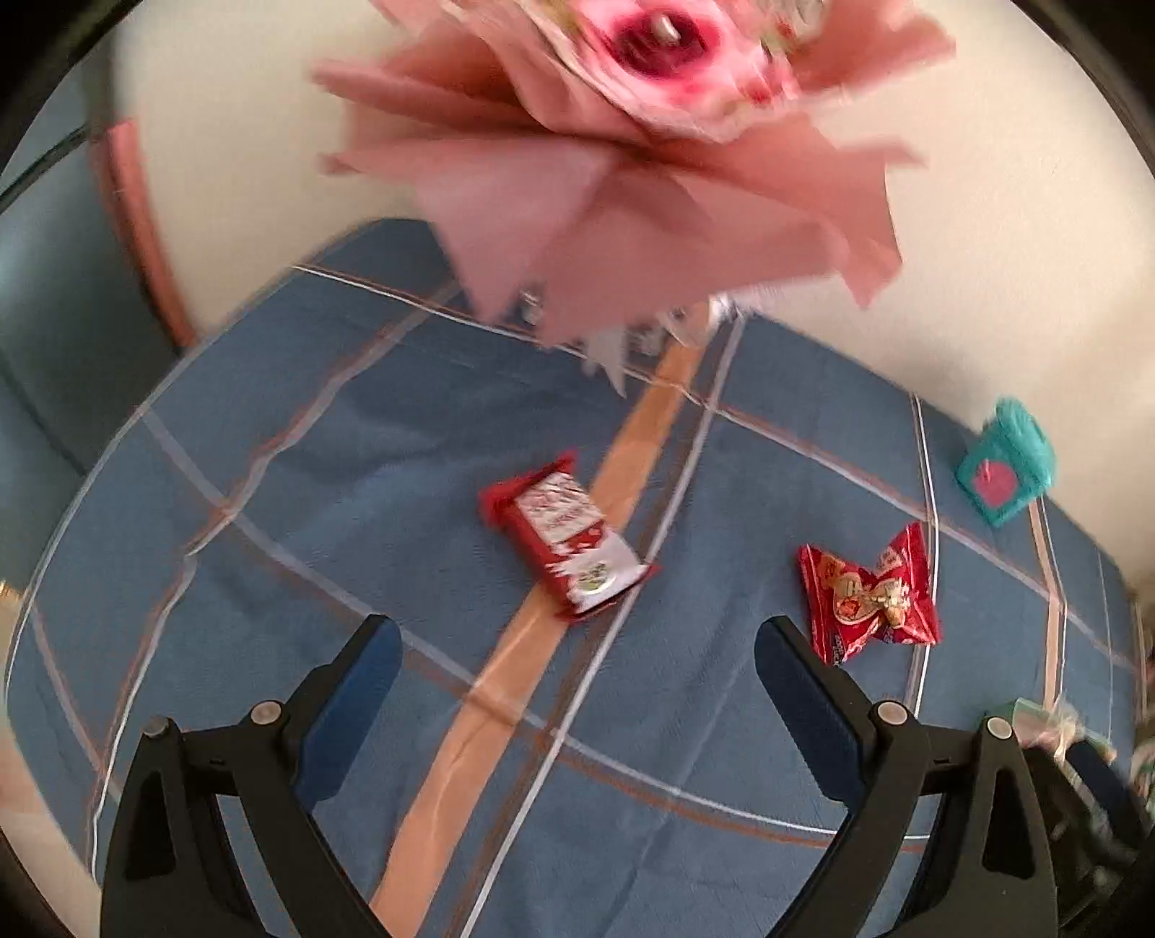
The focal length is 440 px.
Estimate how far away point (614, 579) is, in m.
0.196
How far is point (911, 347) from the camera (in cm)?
31.7
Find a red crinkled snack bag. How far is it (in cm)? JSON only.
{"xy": [870, 595], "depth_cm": 18.4}
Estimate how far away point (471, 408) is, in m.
0.270
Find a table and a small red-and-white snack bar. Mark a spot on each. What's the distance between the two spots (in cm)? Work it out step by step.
Table: pixel (481, 409), depth ~ 27.0 cm
Small red-and-white snack bar: pixel (567, 532), depth ~ 20.5 cm
Difference in the image plane ~ 8.9 cm
Depth difference = 27.0 - 20.5 = 6.5 cm
Straight-line distance = sqrt(difference in the image plane**2 + depth difference**2) = sqrt(8.9**2 + 6.5**2) = 11.0 cm
